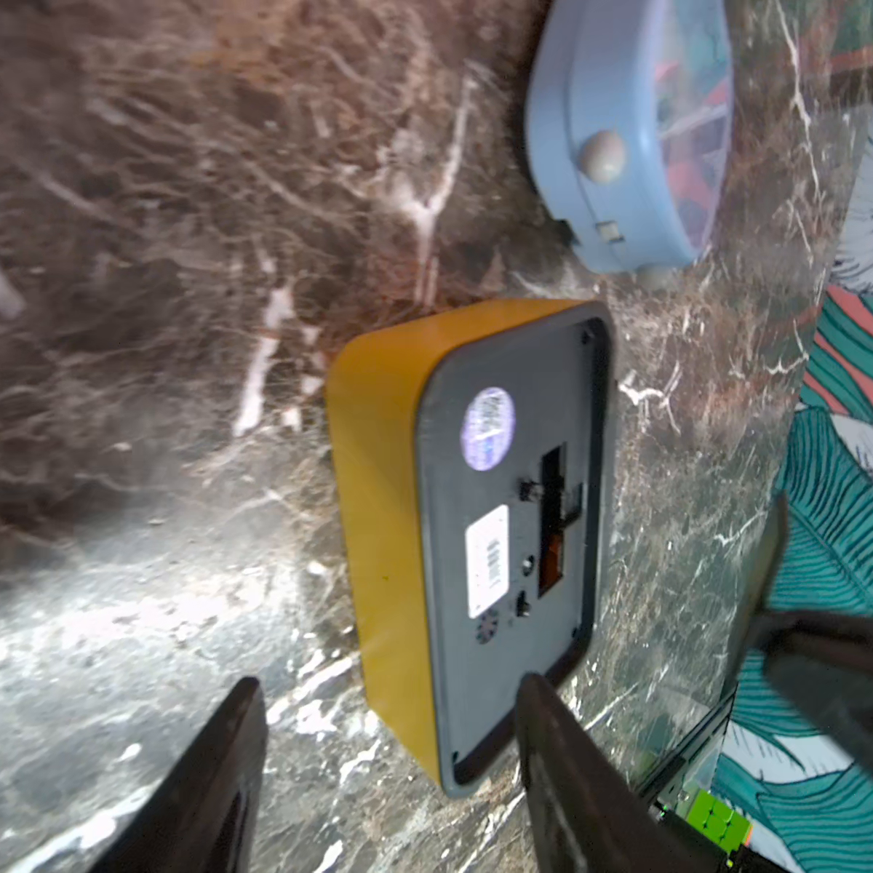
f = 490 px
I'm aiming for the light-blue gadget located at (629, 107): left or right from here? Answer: right
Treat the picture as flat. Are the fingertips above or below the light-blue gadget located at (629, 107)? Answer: below
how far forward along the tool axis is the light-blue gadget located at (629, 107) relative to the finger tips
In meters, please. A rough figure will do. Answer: 0.10 meters
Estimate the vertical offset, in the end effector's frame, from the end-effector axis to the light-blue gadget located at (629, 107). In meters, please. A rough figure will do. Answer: 0.10 meters up
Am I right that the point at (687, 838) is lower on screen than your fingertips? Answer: yes
